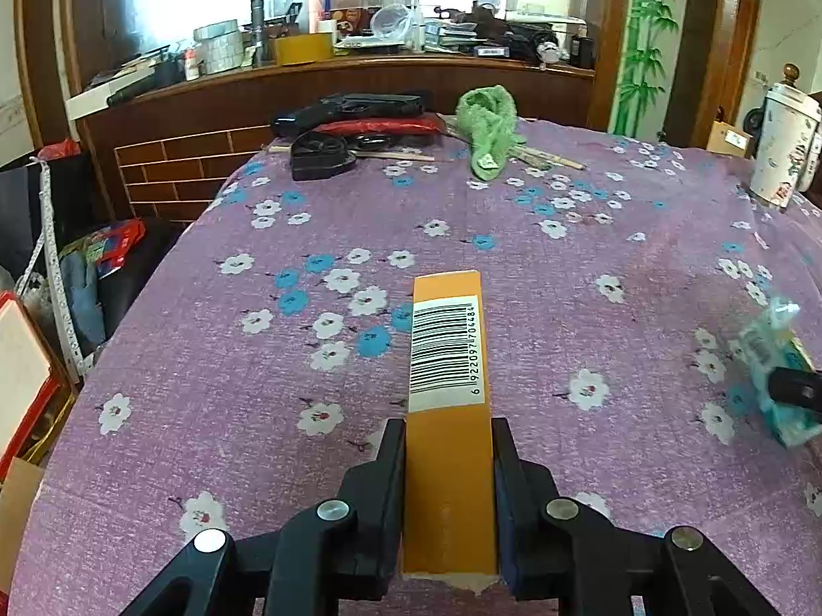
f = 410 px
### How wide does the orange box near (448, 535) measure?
0.023 metres wide.

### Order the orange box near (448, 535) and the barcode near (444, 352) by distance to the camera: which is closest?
It looks like the orange box is nearer.

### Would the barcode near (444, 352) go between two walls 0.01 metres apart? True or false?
False.

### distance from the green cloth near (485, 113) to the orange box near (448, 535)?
0.452 metres or so.

